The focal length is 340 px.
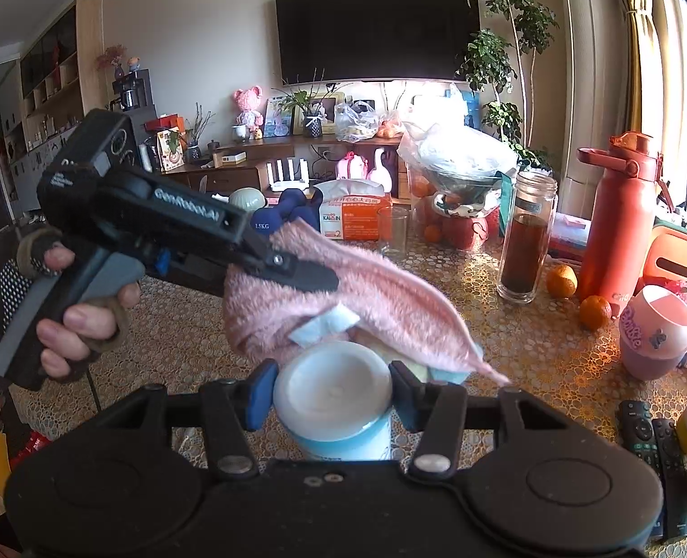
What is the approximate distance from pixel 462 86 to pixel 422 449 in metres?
1.954

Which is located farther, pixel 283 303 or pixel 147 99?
pixel 147 99

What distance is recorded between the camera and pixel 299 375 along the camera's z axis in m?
0.119

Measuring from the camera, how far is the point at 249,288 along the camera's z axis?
0.185 metres

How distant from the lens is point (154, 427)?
6.1 centimetres

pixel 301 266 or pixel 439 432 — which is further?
pixel 301 266

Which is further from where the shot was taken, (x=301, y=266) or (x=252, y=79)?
(x=252, y=79)

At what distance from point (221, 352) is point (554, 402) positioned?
0.385 meters

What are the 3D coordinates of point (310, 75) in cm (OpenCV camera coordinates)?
(-19.1, -123.0, 175.6)

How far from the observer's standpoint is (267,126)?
80.31 inches

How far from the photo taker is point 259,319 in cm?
18.2

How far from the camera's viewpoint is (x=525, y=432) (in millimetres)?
61

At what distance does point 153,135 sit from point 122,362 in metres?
2.569

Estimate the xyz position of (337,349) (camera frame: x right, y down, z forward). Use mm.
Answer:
(-2, 27, 127)

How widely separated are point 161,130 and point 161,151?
21.0cm

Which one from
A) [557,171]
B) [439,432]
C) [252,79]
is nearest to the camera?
[439,432]

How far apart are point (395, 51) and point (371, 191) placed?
57.65 inches

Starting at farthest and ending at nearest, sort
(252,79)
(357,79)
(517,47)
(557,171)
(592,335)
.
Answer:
(252,79)
(357,79)
(557,171)
(517,47)
(592,335)

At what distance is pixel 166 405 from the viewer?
0.249 feet

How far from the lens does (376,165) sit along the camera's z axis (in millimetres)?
1733

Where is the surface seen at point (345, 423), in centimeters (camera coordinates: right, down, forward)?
(0.1, 4.8, 10.5)

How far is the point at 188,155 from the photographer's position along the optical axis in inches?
89.51

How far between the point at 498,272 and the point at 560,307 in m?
0.110
